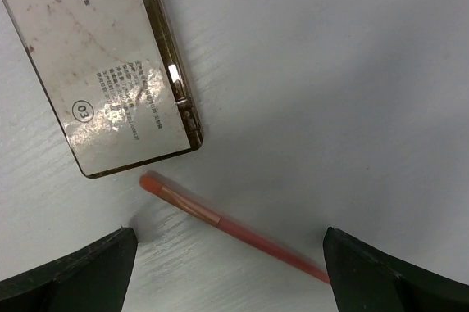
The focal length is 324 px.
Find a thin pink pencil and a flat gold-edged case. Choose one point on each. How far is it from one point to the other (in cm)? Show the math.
Thin pink pencil: pixel (183, 203), depth ≈ 14.1 cm
Flat gold-edged case: pixel (108, 85), depth ≈ 11.8 cm
Offset across the image ≈ 5.0 cm
Depth offset = 14.1 - 11.8 = 2.3 cm
Total distance = sqrt(offset across the image^2 + depth offset^2) = sqrt(5.0^2 + 2.3^2) = 5.5 cm
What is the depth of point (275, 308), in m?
0.164
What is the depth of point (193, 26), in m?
0.118
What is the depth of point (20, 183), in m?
0.142
